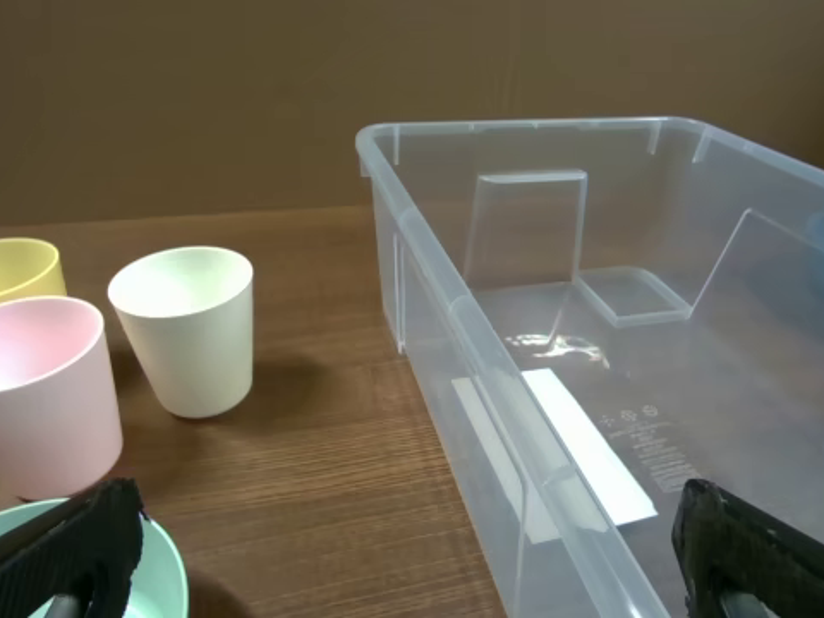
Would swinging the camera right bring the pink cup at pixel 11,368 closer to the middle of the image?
no

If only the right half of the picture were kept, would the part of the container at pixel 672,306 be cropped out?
no

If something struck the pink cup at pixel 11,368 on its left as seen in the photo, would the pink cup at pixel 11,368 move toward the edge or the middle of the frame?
the middle

